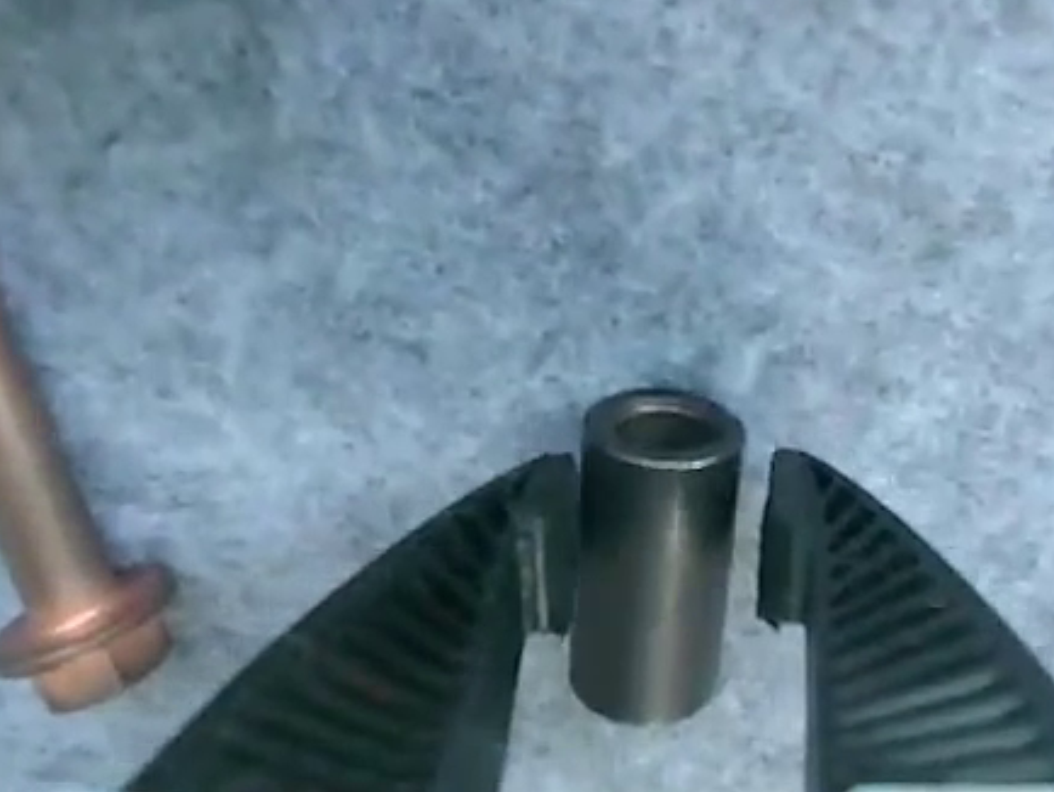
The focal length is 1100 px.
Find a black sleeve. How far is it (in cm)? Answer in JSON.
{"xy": [661, 581], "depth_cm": 10.9}
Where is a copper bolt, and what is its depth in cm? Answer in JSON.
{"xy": [8, 426], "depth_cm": 11.9}
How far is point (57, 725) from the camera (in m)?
0.141
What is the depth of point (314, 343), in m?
0.124
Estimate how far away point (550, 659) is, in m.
0.139
